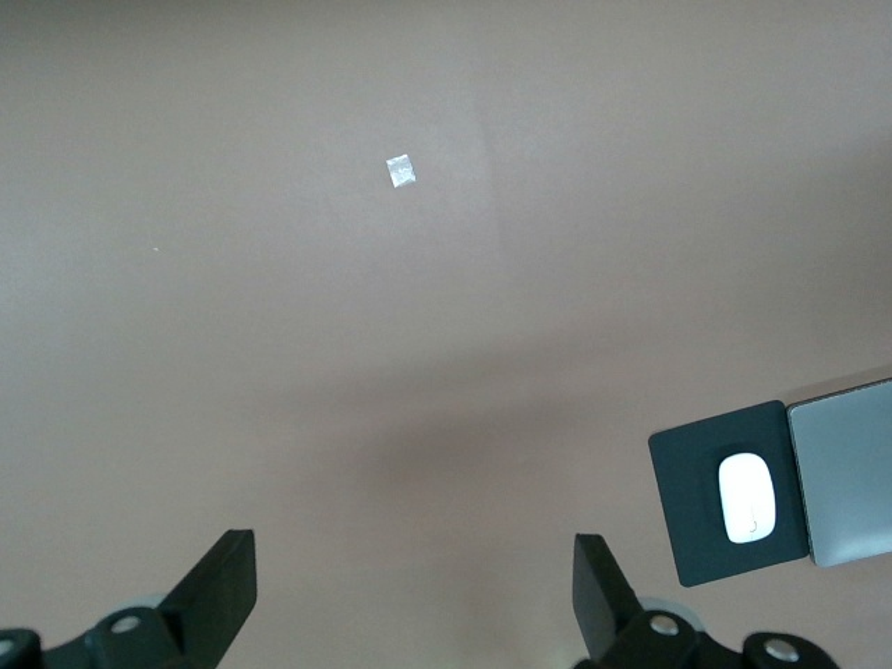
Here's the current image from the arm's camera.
To reach the small white scrap located at [400, 166] in this image, which way should the mouse located at [744, 477] go vertically?
A) down
B) up
-> B)
Is the mouse located at [744, 477] narrow enough to go between the gripper's fingers at their full opening of 100 millimetres?
A) Yes
B) No
-> A)
From the camera's view, compared with the small white scrap located at [400, 166], is the mouse located at [744, 477] right or left?
A) left
B) right
-> B)
